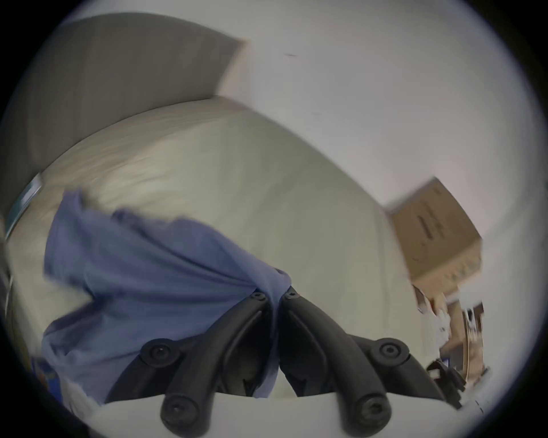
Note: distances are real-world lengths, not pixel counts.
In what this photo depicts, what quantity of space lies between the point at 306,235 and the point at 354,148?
745 millimetres

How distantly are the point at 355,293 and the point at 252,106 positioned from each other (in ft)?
3.369

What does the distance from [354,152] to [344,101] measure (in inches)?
12.48

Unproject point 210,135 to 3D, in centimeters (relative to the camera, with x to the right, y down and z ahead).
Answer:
(-20.4, -27.0, 44.7)

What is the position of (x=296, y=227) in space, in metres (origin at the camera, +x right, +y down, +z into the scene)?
(0.057, 0.021, 0.405)

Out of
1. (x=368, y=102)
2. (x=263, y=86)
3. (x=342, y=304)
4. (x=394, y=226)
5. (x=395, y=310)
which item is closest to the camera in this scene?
(x=342, y=304)

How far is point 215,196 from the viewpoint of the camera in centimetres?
32.5

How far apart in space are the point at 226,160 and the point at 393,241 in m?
0.997

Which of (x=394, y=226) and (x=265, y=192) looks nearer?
(x=265, y=192)

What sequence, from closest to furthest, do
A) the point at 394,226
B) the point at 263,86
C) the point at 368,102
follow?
the point at 368,102, the point at 263,86, the point at 394,226

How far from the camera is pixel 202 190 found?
0.317 metres

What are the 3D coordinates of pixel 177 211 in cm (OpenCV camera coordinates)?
(-17.6, -1.5, 26.1)

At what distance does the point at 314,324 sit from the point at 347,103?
985 millimetres

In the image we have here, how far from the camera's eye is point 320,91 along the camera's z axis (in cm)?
66.7

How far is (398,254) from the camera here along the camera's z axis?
2.486 feet

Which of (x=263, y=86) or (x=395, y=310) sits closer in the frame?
(x=395, y=310)

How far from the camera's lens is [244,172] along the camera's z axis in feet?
1.382

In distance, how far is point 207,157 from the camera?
382mm

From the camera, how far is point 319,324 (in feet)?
0.208

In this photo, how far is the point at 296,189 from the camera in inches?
20.07

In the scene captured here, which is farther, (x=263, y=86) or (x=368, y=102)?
(x=263, y=86)

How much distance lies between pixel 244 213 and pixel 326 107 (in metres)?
0.792

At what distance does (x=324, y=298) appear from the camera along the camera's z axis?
0.320 metres
